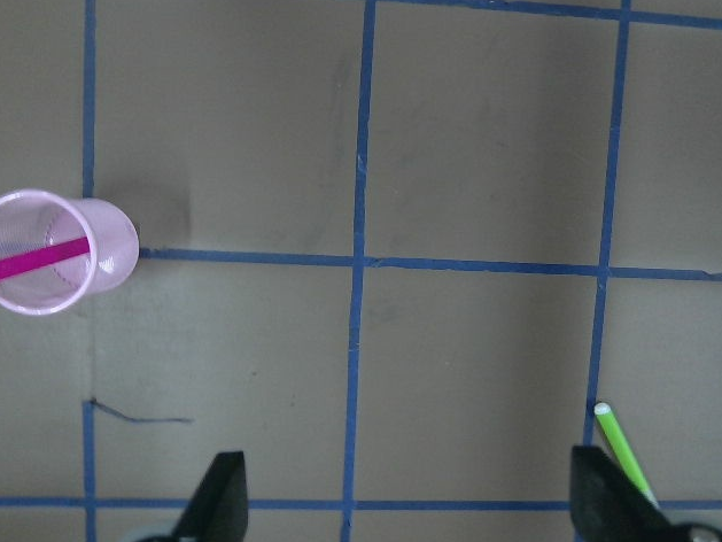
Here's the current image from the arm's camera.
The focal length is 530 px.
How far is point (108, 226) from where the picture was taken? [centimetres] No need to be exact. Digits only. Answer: 42
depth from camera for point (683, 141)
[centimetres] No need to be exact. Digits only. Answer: 51
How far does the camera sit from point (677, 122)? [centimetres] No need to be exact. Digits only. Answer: 50
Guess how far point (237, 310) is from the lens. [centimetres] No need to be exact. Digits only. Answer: 50
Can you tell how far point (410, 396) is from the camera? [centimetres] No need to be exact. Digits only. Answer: 52
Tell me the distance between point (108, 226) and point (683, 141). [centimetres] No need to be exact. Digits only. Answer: 52
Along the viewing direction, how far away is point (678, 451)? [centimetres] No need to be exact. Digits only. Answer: 54
